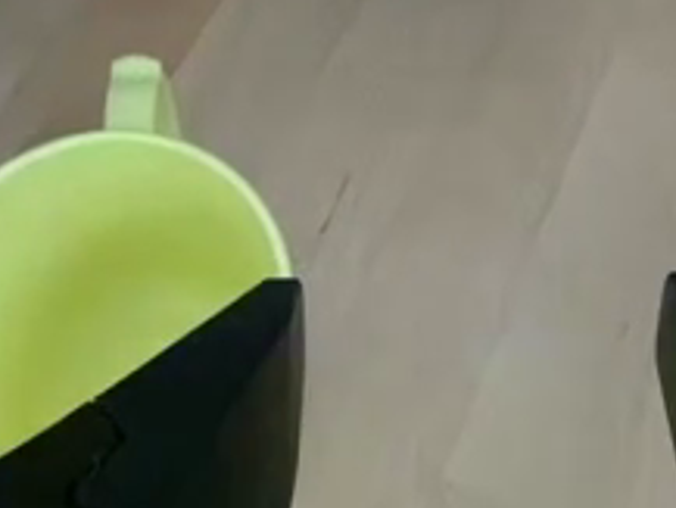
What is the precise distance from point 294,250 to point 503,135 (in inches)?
3.30

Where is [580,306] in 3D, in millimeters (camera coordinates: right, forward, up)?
(78, 325, -16)

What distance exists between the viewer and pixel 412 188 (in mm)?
341

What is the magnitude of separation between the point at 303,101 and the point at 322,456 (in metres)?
0.12

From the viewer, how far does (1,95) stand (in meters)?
0.35

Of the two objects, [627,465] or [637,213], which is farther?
[637,213]

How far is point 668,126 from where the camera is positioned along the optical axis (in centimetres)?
35.0

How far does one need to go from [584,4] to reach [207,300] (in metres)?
0.18

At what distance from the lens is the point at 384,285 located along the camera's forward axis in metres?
0.33

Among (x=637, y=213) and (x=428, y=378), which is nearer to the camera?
(x=428, y=378)

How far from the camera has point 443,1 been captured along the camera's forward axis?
370 millimetres

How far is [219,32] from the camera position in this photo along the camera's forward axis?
14.32 inches

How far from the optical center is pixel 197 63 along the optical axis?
14.11 inches

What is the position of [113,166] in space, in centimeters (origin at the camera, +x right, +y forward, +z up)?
(-5.5, 25.1, 2.2)

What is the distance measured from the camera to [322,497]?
0.30 m

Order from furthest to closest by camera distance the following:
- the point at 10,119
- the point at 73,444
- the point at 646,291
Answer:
the point at 10,119 → the point at 646,291 → the point at 73,444

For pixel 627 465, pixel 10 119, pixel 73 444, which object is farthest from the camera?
pixel 10 119

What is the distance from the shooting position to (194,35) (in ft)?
1.19

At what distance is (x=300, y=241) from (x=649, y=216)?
0.385 feet

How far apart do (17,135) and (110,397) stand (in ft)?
0.94

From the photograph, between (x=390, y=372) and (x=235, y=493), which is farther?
(x=390, y=372)

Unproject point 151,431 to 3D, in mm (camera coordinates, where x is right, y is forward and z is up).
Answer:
(-13, 74, -12)
